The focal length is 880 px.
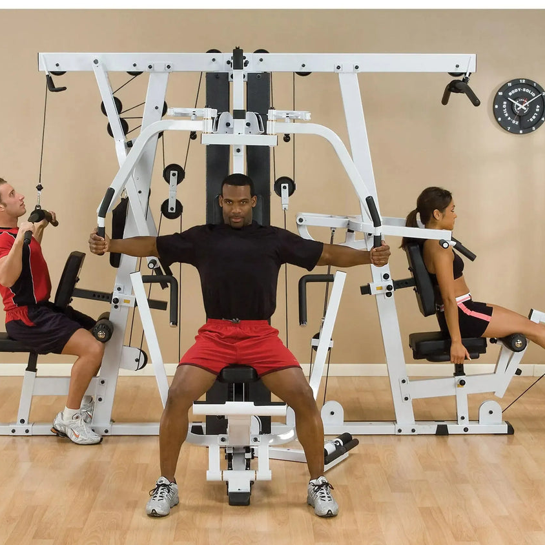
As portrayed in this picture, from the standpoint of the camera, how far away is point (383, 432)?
390cm

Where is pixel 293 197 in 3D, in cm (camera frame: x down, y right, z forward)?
(-41, 11, 476)

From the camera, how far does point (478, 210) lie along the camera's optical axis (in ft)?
15.7

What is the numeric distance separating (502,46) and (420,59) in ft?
3.95

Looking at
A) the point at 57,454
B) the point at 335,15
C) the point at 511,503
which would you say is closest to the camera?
the point at 511,503

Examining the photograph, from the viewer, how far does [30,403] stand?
12.7 ft

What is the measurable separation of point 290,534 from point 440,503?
23.4 inches

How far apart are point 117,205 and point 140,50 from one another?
3.86ft

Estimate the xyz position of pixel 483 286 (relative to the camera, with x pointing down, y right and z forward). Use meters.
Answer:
(0.08, 1.17, 4.82)

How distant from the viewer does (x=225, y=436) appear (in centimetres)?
354

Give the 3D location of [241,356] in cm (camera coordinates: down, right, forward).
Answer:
(30, -11, 314)

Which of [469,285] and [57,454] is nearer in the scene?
[57,454]

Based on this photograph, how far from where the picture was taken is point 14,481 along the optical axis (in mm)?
3352

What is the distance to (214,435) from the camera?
11.1 feet

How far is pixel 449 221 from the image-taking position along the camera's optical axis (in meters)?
3.82

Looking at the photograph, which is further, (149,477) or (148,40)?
(148,40)

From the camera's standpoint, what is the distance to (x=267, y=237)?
10.6ft

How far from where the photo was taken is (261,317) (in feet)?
10.5

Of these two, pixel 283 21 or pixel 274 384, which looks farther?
pixel 283 21

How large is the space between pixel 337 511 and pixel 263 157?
4.67 ft

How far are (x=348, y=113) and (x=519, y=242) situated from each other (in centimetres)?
156

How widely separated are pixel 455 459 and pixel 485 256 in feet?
5.09

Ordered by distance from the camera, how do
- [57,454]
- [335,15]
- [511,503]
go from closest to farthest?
[511,503] → [57,454] → [335,15]
